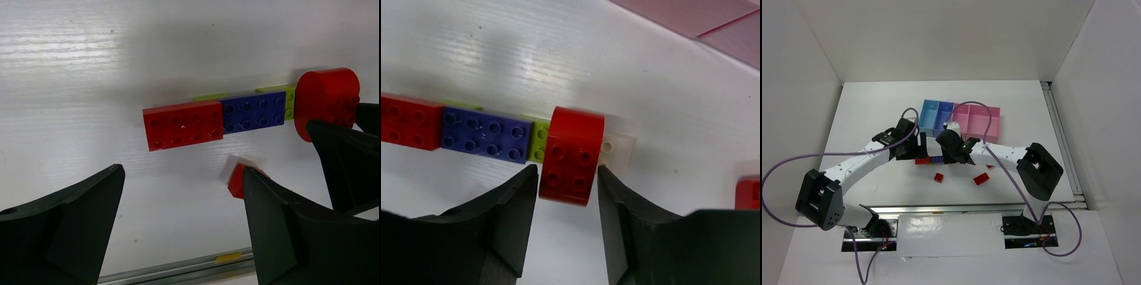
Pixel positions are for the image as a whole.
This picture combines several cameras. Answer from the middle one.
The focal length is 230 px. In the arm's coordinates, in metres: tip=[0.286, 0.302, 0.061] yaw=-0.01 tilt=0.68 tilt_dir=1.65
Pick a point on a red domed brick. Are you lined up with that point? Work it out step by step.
Red domed brick: pixel (572, 155)
Going straight down, the gripper lands at: (566, 170)
Offset right in the picture: about 0.005 m
Offset up in the picture: about 0.013 m
Picture right, in the arm's axes = (cos(yaw), sin(yaw)) = (cos(-0.01), sin(-0.01)) = (1.000, -0.010)
Picture up, in the arm's axes = (-sin(yaw), cos(yaw)) = (0.010, 1.000)
Move = offset right * picture right + offset up * picture up = 0.005 * (1.000, -0.010) + 0.013 * (0.010, 1.000) = (0.005, 0.013) m
Goal = tip + move = (0.286, 0.302) + (0.005, 0.013) = (0.291, 0.315) m
Distance to move = sqrt(0.005^2 + 0.013^2) = 0.014 m
Lined up (within 0.02 m)? 0.014 < 0.02, so yes
